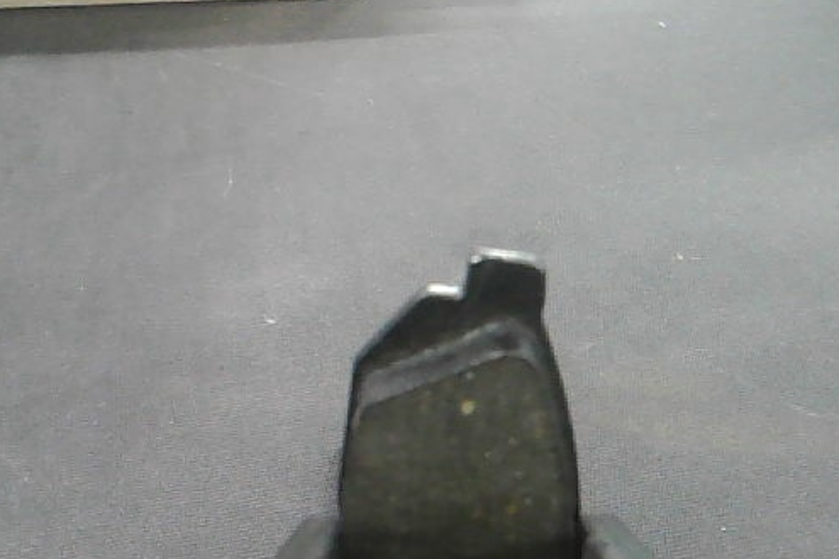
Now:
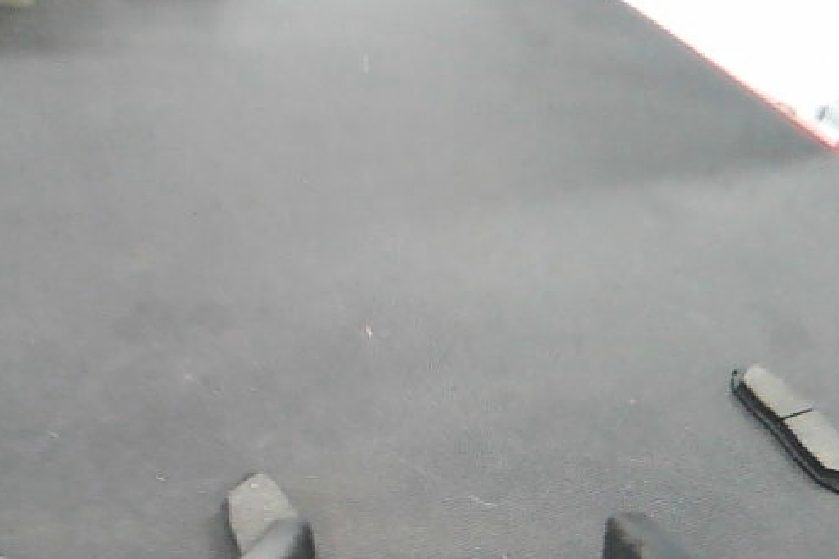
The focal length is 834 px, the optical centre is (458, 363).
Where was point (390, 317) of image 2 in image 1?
[700, 245]
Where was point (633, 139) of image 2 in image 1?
out of view
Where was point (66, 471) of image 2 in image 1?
hidden
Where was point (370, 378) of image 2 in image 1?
[683, 297]
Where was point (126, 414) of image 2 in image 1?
hidden
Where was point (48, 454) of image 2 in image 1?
hidden
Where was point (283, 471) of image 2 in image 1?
[606, 372]
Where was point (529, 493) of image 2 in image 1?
out of view
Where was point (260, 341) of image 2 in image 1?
[577, 263]
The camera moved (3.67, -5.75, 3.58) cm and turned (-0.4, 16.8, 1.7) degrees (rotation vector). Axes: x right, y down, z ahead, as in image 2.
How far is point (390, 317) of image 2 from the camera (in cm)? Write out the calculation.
Match in image 1: (700, 245)
Lens distortion: small
With the camera's turn undone = (700, 245) rotated by (0.4, -16.8, -1.7) degrees = (446, 240)
Disparity in y = 240 - 317 = -77 px
Pixels from centre = 240 - 363 = -123 px
Depth = (focal length × move down - pixels from centre × move ahead) / disparity = (834 × (-5.75) - (-123) × 3.58) / (-77) = (-4795.5 - (-440.34)) / (-77) = -4355.16 / (-77) = 56.6 cm
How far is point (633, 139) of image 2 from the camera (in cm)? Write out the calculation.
Match in image 1: out of view, so can't triangulate
Depth by eye ≈ 84.6 cm
